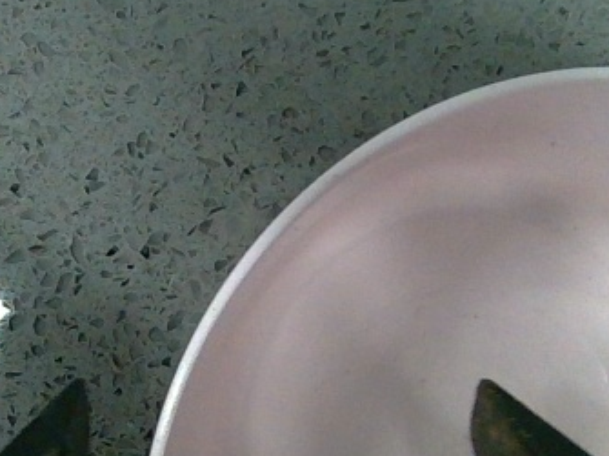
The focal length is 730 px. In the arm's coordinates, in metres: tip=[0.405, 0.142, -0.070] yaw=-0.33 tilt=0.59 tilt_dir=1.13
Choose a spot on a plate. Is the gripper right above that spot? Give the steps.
Plate: pixel (568, 237)
Where the gripper would land: (241, 373)
Error right in the image ≈ 0.061 m
Error up in the image ≈ 0.025 m
Image right, in the arm's axes = (cos(yaw), sin(yaw)) = (cos(-0.33), sin(-0.33)) = (0.946, -0.324)
Image up, in the arm's axes = (-sin(yaw), cos(yaw)) = (0.324, 0.946)
Move = error right × image right + error up × image up = 0.061 × (0.946, -0.324) + 0.025 × (0.324, 0.946) = (0.066, 0.004) m
New position = tip + move = (0.405, 0.142) + (0.066, 0.004) = (0.471, 0.146) m
Distance to move = √(0.066² + 0.004²) = 0.066 m
Lined up (within 0.02 m)? 0.066 ≥ 0.02, so no
